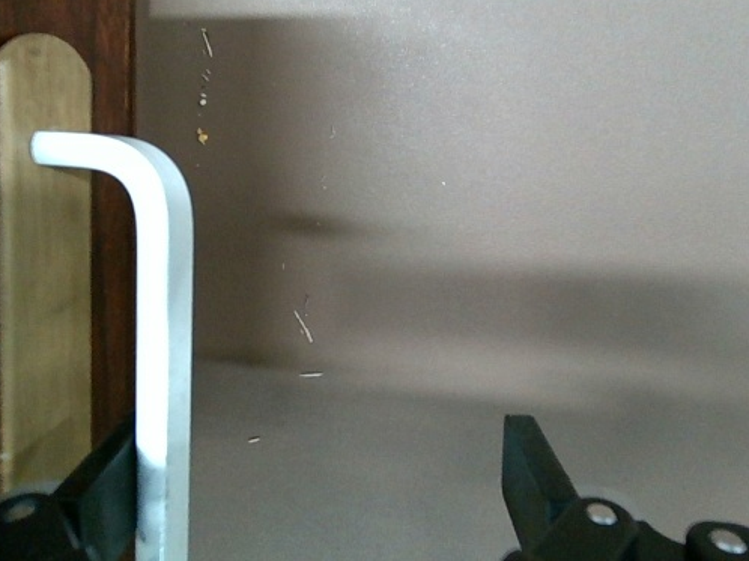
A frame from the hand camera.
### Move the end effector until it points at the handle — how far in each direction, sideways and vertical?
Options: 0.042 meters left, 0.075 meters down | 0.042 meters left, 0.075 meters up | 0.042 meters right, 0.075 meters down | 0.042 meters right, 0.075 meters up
0.042 meters left, 0.075 meters up

